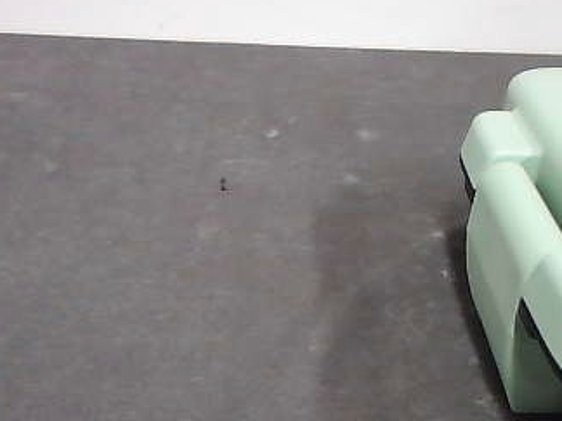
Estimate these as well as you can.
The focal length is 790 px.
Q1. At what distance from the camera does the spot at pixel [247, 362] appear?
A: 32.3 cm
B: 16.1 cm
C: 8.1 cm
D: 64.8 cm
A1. A

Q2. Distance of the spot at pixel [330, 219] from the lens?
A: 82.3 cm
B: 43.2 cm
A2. B

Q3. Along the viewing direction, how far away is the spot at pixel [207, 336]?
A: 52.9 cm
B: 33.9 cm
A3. B

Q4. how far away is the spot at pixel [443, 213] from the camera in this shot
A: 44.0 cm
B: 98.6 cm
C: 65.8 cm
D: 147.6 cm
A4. A

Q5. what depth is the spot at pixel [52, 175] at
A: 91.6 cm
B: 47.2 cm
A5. B

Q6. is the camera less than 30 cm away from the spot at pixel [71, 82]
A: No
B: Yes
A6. A

